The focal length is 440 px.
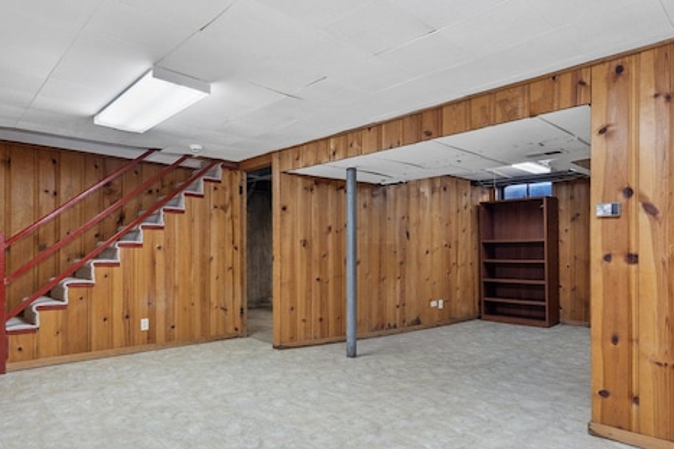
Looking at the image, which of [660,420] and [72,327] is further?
[72,327]

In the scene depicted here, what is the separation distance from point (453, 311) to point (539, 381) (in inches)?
122

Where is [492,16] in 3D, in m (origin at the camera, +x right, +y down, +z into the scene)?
(0.77, -1.03, 2.23)

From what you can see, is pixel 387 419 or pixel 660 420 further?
pixel 387 419

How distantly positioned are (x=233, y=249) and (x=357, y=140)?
2419 millimetres

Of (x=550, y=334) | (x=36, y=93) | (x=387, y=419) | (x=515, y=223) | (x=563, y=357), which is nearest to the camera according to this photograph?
(x=387, y=419)

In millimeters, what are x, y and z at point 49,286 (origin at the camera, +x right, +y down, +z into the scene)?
(-2805, 614, 4415)

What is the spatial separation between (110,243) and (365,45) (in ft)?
12.3

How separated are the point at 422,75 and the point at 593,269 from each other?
1643 millimetres

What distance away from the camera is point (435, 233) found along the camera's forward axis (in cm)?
658

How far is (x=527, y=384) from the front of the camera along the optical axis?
11.6 feet

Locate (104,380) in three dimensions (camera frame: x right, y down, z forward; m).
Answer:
(-1.97, 1.33, 3.78)

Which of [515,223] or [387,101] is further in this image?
[515,223]

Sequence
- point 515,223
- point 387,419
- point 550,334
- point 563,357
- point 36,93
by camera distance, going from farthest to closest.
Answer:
point 515,223
point 550,334
point 563,357
point 36,93
point 387,419

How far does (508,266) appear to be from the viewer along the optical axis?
718 centimetres

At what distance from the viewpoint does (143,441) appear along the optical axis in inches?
100

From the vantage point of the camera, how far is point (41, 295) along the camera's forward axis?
4.44m

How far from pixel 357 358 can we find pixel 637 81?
3320 mm

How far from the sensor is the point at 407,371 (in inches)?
157

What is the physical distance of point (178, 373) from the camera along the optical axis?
4009 millimetres

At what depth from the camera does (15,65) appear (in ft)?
9.47

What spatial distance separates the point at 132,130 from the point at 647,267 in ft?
13.4

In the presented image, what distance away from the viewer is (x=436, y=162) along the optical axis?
177 inches
